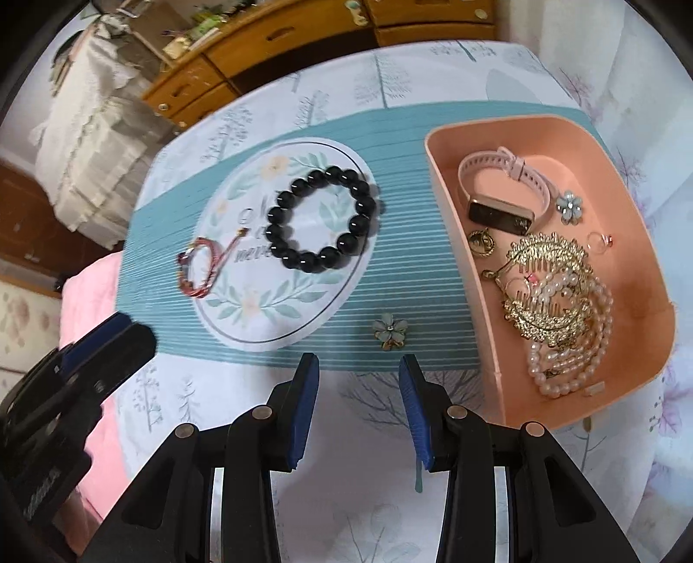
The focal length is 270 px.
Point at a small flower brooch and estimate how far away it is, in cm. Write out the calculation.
Pixel: (391, 331)
Endpoints: (385, 350), (392, 315)
Span in pixels = √((392 - 385)² + (350 - 315)²) = 36 px
True span ≈ 2.3 cm
Distance from the camera = focal length × true span / span in pixels = 270 × 2.3 / 36 = 17.2 cm
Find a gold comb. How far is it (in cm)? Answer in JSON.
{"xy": [550, 286], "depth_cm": 13.4}
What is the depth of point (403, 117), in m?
0.20
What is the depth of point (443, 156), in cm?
15.2
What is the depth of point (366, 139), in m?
0.20
